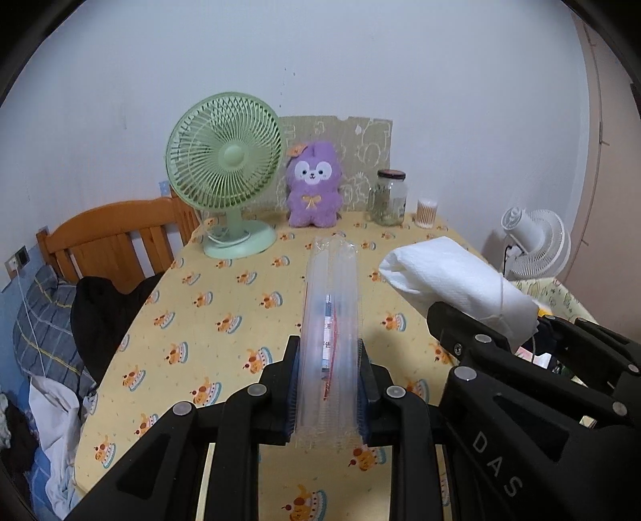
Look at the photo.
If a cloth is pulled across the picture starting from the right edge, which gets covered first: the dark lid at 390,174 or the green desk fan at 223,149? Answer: the dark lid
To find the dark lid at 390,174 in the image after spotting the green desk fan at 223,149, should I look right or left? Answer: right
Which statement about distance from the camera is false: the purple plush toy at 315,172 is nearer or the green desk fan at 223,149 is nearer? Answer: the purple plush toy is nearer
